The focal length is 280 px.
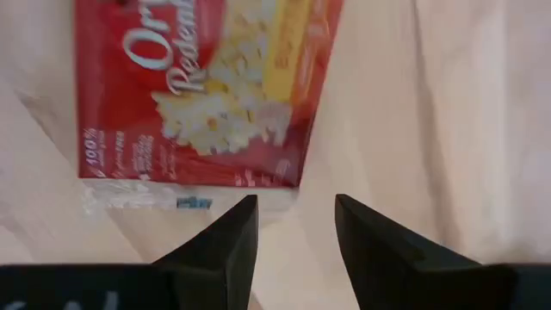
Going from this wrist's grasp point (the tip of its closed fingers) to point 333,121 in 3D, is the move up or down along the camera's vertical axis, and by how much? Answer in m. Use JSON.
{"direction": "up", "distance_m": 0.036}

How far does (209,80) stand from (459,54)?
0.13 m

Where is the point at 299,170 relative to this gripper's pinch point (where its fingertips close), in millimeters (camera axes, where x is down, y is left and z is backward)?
(-12, -1, -24)

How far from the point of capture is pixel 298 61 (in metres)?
0.11

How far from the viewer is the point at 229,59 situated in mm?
109

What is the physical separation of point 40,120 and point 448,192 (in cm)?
22.0

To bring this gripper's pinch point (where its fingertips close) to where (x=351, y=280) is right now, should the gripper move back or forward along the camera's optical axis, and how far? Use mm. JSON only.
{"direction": "back", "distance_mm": 19}

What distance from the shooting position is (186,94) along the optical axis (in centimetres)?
11.0

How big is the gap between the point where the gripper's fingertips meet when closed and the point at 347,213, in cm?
2.3

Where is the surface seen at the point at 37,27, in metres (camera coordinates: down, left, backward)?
(-0.051, 0.093, -0.109)

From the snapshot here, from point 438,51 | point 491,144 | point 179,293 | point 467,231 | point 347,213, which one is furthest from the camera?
point 467,231

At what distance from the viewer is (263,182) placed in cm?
13.0

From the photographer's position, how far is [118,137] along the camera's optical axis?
4.39 inches

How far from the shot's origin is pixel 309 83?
118mm

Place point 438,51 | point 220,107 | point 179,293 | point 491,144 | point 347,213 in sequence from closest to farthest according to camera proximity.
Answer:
point 179,293 < point 347,213 < point 220,107 < point 438,51 < point 491,144

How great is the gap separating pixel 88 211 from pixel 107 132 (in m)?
0.05

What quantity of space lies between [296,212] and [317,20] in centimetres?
9.8

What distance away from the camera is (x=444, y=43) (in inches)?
5.45

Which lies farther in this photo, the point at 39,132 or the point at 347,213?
the point at 39,132

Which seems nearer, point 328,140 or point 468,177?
point 328,140

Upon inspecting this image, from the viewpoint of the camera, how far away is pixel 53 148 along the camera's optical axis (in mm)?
124

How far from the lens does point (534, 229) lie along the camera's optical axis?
0.20 m

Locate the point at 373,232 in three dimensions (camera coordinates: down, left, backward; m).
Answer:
(0.020, -0.026, -0.073)

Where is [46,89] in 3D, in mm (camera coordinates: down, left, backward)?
(-28, 96, -116)

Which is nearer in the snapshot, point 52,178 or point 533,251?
point 52,178

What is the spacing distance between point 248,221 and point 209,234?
0.01m

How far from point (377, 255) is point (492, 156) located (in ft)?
0.48
